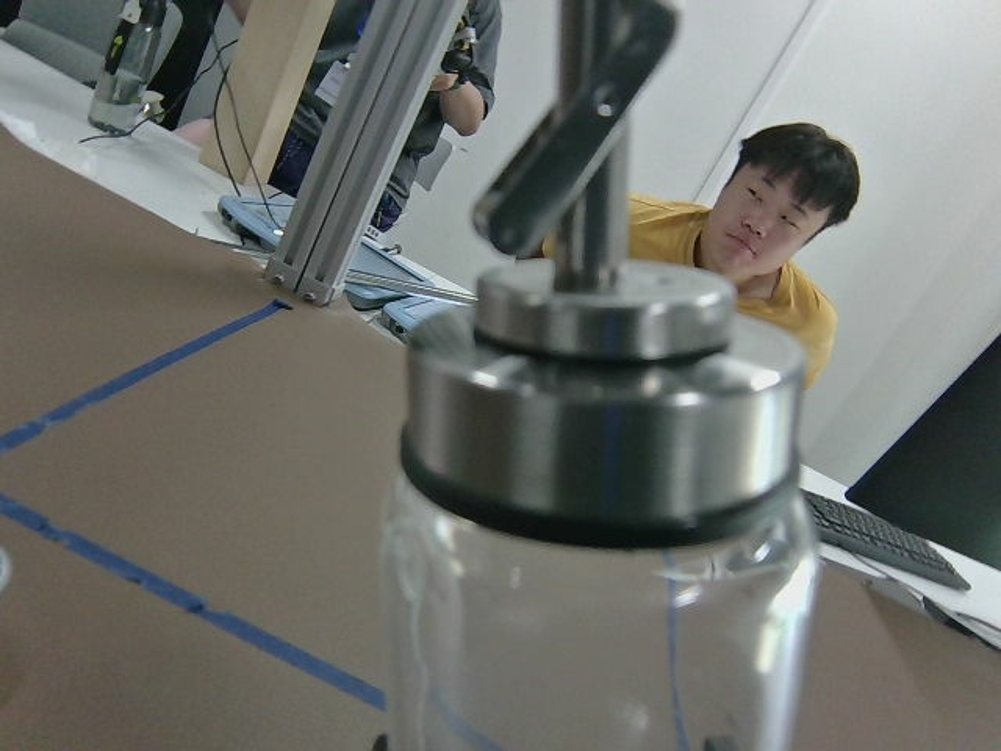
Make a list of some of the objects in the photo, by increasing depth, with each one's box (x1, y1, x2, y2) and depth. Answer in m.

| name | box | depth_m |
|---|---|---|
| aluminum extrusion post | [264, 0, 463, 305] | 0.587 |
| black monitor | [846, 336, 1001, 570] | 0.779 |
| black keyboard | [801, 488, 970, 590] | 1.105 |
| clear water bottle | [88, 0, 167, 135] | 1.164 |

